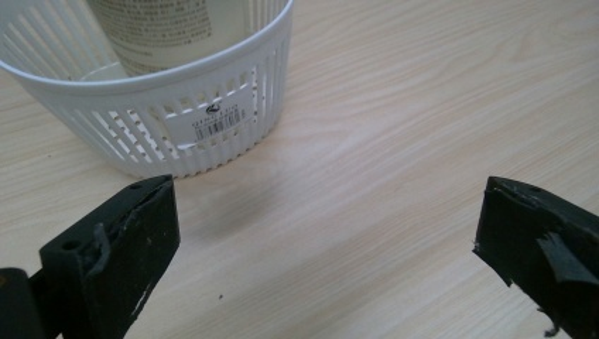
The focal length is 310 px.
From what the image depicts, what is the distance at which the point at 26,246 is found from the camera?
7.54 inches

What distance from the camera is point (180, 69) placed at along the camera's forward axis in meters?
0.13

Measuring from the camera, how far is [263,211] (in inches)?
8.37

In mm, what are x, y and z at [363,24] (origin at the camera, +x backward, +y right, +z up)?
(-321, 68, 153)

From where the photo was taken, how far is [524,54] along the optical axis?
314 mm

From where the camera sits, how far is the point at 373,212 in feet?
0.71

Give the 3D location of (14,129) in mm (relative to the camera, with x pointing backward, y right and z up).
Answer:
(-233, -218, 31)

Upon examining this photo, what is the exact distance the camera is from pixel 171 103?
0.15 m

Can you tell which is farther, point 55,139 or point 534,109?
point 534,109

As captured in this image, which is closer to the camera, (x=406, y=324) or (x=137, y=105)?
(x=137, y=105)

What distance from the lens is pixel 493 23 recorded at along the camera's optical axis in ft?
1.10

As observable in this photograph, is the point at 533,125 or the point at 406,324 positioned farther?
the point at 533,125

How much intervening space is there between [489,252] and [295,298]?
0.13 m

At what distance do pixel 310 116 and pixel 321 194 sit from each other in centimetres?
7.1

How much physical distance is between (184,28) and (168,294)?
0.15 metres

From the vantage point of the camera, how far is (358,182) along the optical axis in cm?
22.7

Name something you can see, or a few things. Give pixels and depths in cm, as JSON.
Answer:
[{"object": "slatted white plastic basket", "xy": [212, 123], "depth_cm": 17.8}]
